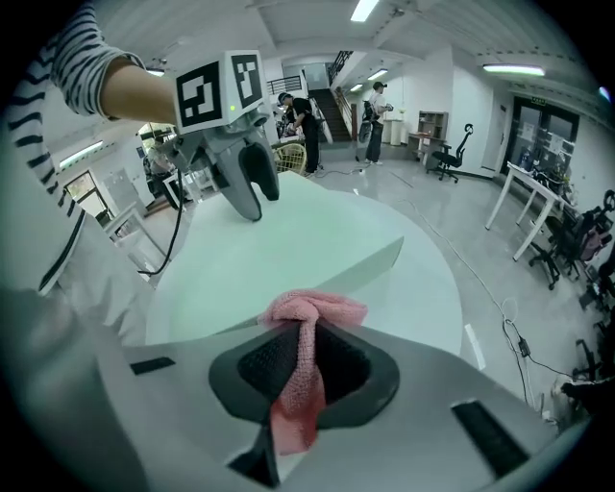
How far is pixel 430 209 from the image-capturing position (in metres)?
1.353

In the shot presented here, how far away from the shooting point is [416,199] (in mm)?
1547

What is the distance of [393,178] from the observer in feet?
6.961

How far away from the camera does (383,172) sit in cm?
235.7

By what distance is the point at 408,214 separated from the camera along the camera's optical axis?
4.408ft

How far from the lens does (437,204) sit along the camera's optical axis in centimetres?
142.0

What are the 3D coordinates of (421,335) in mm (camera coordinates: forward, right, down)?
(109, 112, 88)

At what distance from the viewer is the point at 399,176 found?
7.133 feet

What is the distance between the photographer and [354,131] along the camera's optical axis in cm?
420.4

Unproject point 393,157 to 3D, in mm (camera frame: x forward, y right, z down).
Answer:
(3038, 2171, -2302)

